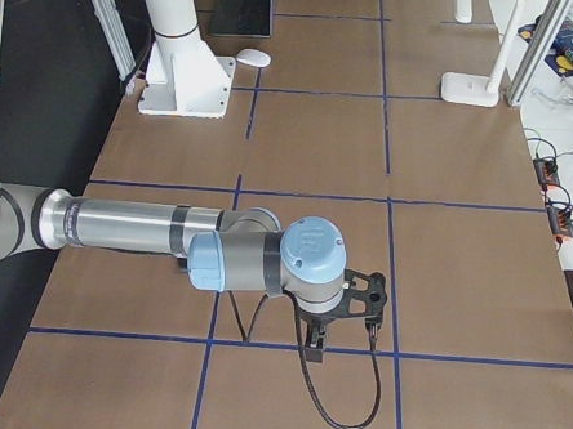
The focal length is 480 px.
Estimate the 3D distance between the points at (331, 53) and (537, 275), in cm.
93.7
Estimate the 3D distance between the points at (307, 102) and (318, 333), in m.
0.888
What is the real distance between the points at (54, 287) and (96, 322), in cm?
14.1
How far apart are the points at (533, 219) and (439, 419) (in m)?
0.565
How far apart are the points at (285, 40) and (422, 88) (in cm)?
49.3
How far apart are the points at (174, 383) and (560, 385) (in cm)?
78.8
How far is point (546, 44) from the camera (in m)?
1.246
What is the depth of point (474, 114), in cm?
142.9
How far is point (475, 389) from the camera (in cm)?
96.8
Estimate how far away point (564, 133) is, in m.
1.520
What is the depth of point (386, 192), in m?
1.258
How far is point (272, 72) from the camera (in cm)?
153.3
